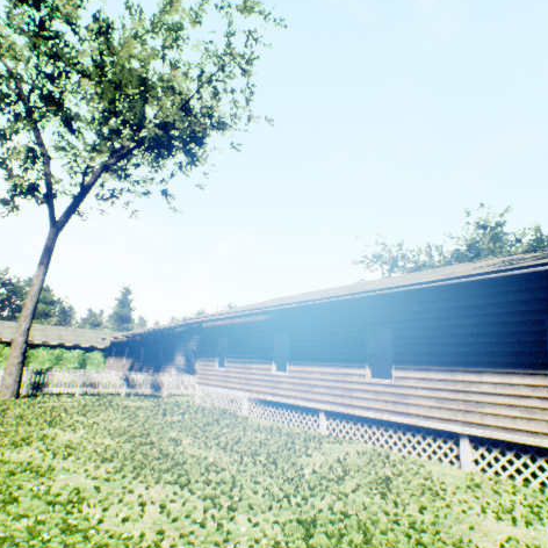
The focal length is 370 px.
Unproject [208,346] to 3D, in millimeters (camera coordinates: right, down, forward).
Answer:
(-3522, 4033, 20527)

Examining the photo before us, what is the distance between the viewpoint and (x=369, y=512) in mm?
5756

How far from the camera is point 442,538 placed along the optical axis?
4943 millimetres

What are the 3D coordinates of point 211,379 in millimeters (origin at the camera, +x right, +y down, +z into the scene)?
(-3163, 5515, 19475)

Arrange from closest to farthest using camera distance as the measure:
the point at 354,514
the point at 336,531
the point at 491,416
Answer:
the point at 336,531 → the point at 354,514 → the point at 491,416

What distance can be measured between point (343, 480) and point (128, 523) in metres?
4.14

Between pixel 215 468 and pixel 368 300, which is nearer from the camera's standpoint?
pixel 215 468

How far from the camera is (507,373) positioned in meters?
8.22

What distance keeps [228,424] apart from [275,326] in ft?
14.1

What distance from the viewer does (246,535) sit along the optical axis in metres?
4.77

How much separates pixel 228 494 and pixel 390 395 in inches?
236

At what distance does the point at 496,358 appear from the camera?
848cm

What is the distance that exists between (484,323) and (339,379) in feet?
16.8

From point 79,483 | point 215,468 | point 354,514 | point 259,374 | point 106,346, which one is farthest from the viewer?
point 106,346

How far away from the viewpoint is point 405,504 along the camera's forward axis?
20.2ft

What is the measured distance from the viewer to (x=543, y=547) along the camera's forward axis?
4.71 metres

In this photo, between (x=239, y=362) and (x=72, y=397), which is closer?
(x=239, y=362)

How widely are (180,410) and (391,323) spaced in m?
10.2

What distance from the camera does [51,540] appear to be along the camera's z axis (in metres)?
4.58

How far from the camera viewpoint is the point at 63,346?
46501 millimetres

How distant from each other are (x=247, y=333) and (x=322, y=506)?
38.4 feet

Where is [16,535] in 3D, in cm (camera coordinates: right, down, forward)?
(-308, 316, 464)

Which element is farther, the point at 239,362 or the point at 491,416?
the point at 239,362
